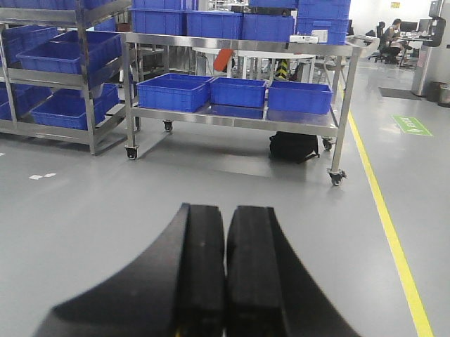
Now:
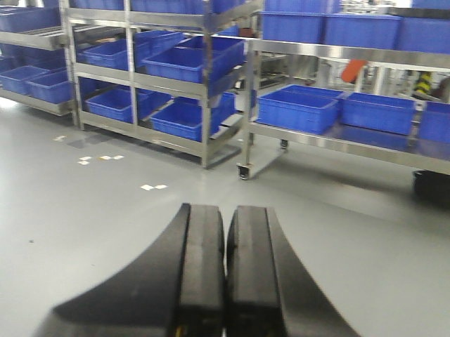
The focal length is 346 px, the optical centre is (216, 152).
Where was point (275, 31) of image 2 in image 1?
[144, 25]
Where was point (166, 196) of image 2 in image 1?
[56, 183]
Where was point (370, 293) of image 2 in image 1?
hidden
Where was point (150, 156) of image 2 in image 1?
[35, 151]
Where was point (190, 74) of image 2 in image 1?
[68, 66]
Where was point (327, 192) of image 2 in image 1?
[206, 162]
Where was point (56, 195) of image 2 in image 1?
out of view
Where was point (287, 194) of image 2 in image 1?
[172, 167]
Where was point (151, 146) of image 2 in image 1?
[35, 141]
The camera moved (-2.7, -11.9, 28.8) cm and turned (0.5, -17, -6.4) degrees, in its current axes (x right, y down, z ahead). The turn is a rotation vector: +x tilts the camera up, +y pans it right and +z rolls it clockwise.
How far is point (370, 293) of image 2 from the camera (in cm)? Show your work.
Match in image 1: hidden, so can't triangulate
Depth: about 139.4 cm
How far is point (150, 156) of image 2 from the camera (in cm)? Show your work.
Match in image 1: (35, 151)
Lens distortion: small
Corrected for the turn = (35, 151) rotated by (-0.5, 17, 6.4) degrees = (152, 141)
Parallax in y = 141 - 156 = -15 px
Pixels from centre = 141 - 152 = -11 px
Depth = (focal length * move down - pixels from centre * move ahead) / parallax = (346 * (-11.9) - (-11) * 28.8) / (-15) = (-4117.4 - (-316.8)) / (-15) = -3800.6 / (-15) = 253.4 cm
